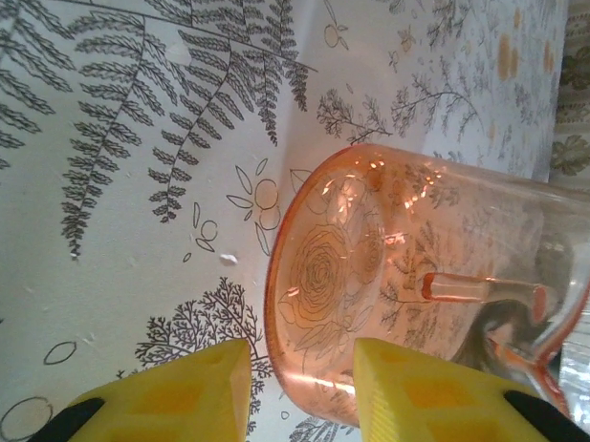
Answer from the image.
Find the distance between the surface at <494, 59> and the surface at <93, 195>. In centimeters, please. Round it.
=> 33
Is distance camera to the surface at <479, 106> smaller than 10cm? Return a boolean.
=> false
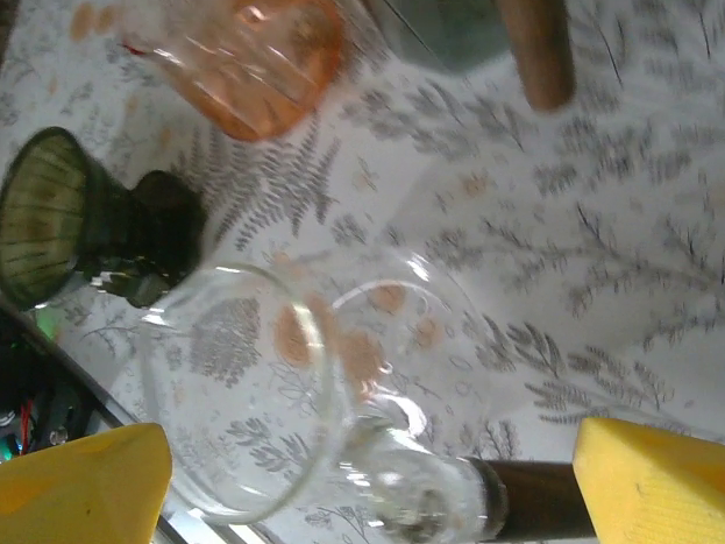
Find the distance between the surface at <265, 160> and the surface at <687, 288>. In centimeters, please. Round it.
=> 23
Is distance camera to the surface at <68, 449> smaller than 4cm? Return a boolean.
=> false
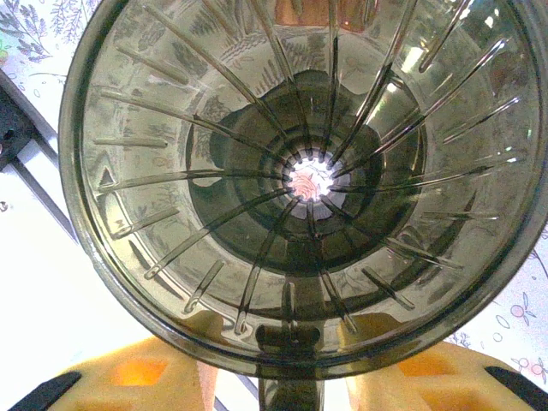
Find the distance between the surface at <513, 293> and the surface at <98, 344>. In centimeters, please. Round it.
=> 32
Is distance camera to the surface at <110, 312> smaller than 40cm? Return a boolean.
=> true
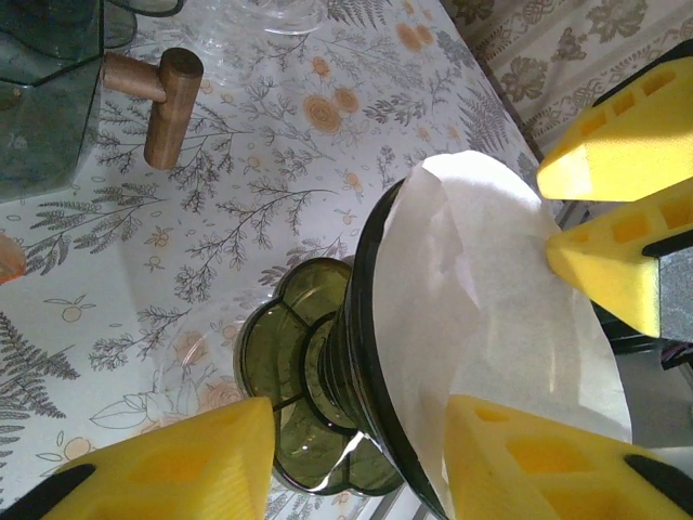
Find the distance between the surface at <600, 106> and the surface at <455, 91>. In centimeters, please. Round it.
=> 41
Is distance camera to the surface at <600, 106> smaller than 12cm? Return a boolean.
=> false
